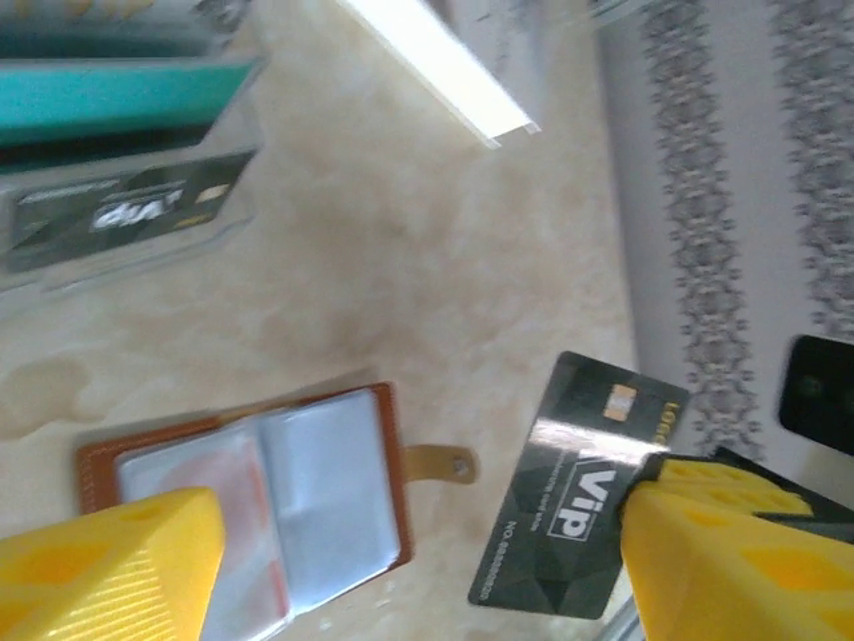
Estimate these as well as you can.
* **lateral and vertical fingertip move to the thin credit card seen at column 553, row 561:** 42 mm right / 70 mm down.
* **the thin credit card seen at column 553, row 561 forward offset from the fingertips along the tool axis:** 48 mm.
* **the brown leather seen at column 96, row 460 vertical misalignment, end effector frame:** 61 mm down.
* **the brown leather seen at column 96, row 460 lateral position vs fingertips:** 124 mm left.
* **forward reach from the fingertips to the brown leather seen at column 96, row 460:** 85 mm.
